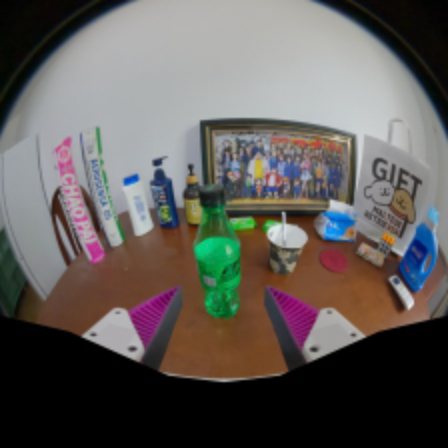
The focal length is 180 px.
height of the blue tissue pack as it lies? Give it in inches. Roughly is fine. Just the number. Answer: 3
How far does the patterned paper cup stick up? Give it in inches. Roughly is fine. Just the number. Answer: 4
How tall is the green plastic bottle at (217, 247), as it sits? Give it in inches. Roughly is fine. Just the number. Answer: 10
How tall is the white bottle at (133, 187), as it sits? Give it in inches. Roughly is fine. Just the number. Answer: 8
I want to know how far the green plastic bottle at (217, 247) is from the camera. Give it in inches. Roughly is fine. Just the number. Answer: 8
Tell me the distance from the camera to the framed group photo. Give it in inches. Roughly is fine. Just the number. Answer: 23
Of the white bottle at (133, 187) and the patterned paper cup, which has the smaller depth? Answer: patterned paper cup
